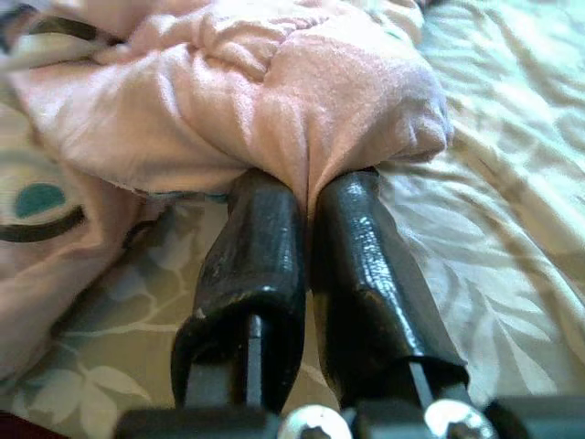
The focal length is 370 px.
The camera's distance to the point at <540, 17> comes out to 32.8cm.
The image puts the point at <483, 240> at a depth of 21.3cm.
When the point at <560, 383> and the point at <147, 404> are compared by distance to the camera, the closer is the point at <560, 383>.
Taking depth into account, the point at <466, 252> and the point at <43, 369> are 26.0cm apart.
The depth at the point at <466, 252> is 21.0cm.
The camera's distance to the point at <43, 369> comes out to 22.2cm.
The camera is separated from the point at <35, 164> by 22.2cm.
